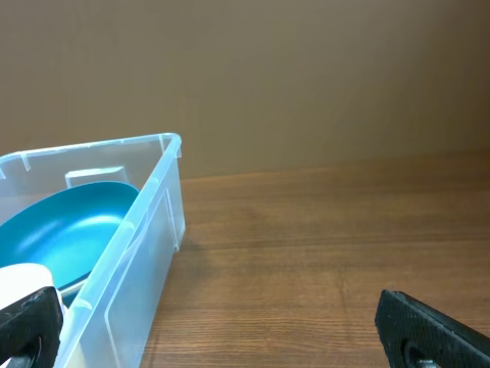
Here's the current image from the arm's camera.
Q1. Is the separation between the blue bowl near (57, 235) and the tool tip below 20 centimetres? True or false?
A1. false

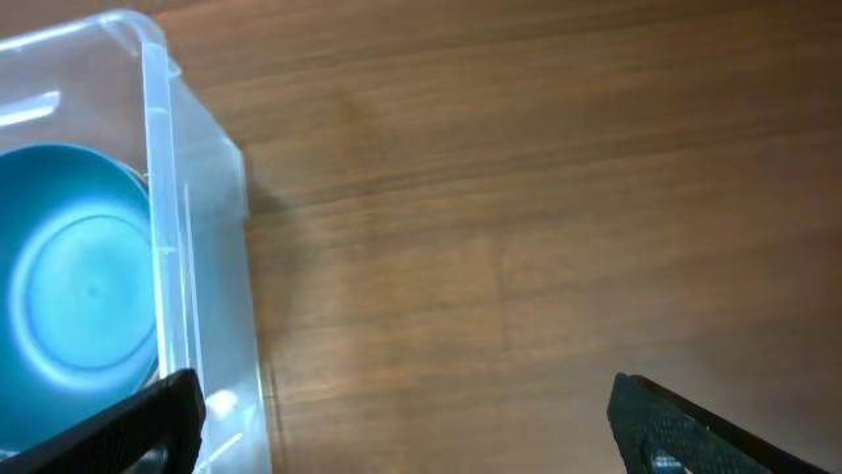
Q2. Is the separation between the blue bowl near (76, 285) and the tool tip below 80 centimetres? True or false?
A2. true

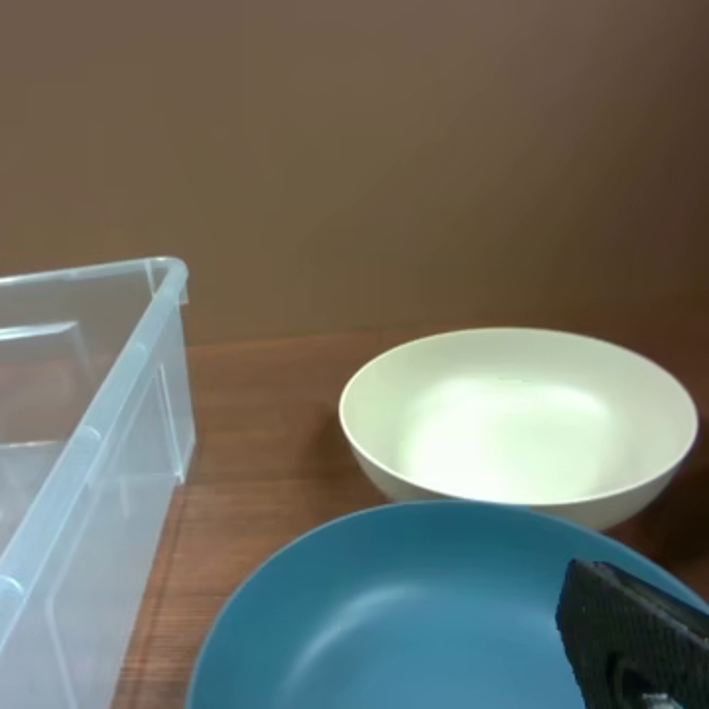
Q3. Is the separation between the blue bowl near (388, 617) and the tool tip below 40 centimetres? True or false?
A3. true

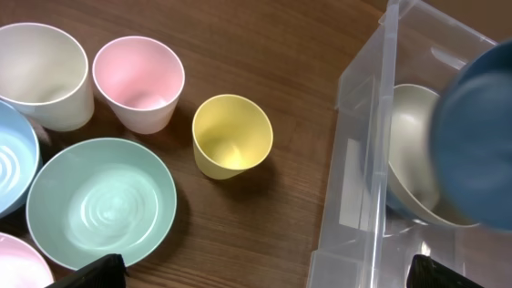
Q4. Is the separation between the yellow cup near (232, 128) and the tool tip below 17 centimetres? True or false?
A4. false

